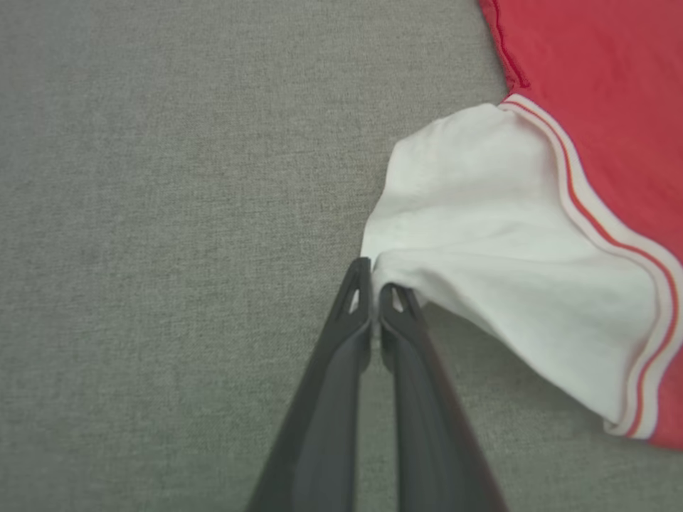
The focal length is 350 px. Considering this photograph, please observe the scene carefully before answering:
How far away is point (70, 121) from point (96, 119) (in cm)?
1.3

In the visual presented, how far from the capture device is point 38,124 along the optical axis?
169mm

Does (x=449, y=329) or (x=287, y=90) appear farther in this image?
(x=287, y=90)

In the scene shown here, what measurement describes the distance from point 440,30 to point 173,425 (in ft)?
0.74

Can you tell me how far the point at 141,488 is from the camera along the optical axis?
0.376 feet

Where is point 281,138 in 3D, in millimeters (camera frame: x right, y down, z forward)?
(-27, -54, 158)

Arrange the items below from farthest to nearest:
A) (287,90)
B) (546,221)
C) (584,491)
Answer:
(287,90) → (546,221) → (584,491)

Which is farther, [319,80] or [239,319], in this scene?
[319,80]

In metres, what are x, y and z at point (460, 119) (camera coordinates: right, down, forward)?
(0.054, -0.062, 0.154)

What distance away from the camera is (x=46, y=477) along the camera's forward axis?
0.382 ft

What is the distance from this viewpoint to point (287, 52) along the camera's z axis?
0.18 m

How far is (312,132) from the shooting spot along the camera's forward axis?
6.25 inches

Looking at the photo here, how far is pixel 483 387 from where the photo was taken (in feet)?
0.40

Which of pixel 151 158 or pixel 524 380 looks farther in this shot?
pixel 151 158

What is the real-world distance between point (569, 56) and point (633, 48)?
0.134 ft

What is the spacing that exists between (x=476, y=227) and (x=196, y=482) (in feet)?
0.44

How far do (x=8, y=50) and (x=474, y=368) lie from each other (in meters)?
0.30

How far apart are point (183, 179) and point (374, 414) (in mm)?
122

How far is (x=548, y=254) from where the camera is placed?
0.425ft

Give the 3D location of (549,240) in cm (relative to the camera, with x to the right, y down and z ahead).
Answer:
(8.3, -0.6, 13.3)

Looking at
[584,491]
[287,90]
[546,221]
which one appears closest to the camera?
[584,491]

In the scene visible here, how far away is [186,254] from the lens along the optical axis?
0.14 m

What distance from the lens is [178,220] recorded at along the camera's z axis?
14.5cm
